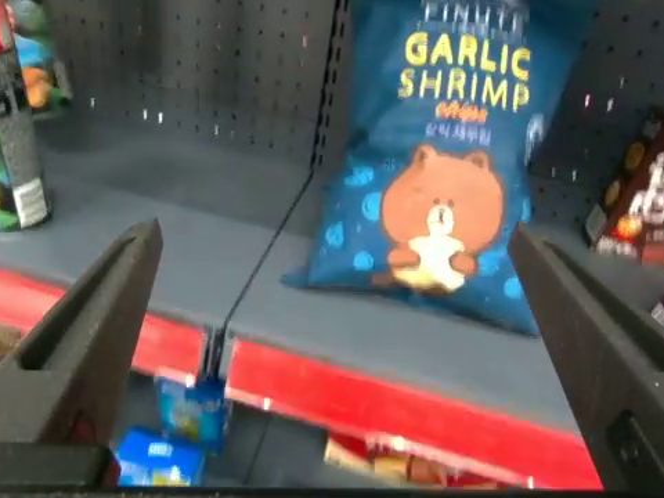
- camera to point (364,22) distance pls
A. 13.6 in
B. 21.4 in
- A.
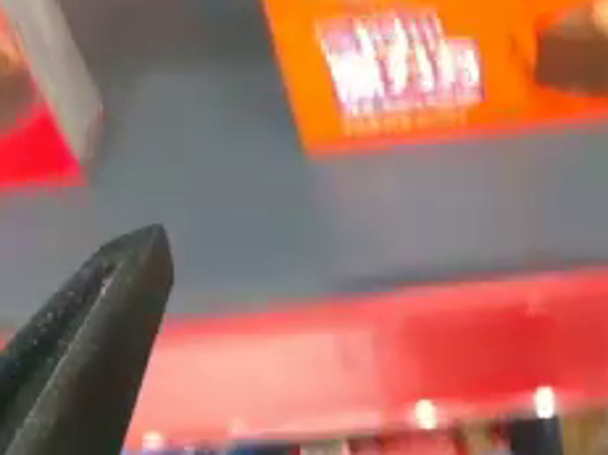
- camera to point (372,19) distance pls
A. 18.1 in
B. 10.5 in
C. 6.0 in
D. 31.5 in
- B.
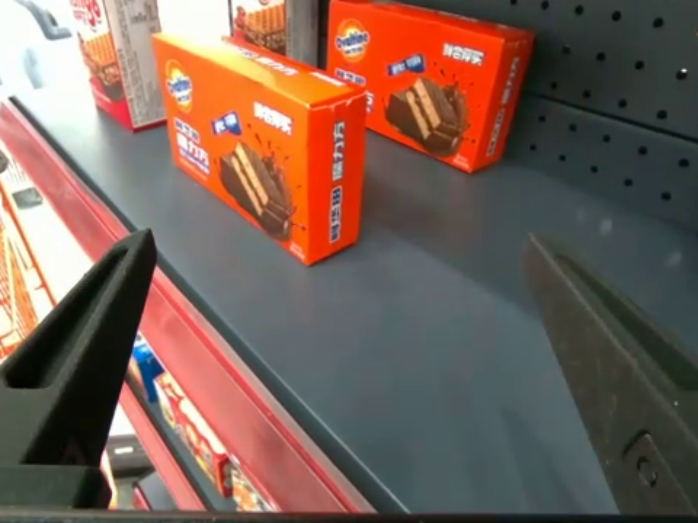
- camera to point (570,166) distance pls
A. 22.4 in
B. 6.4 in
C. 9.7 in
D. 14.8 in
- D.
